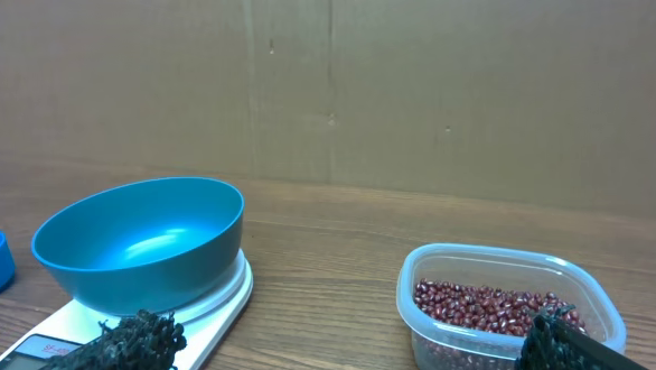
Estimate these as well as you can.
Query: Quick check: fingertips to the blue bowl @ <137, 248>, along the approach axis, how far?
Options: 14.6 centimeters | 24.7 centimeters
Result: 24.7 centimeters
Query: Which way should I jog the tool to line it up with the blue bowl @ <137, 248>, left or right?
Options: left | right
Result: left
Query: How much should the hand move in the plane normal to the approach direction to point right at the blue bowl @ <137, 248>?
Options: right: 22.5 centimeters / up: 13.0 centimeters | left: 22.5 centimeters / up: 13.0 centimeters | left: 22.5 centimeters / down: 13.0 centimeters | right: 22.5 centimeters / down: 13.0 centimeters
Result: left: 22.5 centimeters / down: 13.0 centimeters
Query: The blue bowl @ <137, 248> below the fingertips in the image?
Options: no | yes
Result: no
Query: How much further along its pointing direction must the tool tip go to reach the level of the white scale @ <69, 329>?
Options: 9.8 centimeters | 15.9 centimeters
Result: 15.9 centimeters
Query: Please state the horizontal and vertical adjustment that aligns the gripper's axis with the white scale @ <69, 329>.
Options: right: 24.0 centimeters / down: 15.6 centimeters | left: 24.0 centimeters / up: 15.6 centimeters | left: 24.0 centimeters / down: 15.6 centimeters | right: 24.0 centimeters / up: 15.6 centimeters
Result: left: 24.0 centimeters / down: 15.6 centimeters
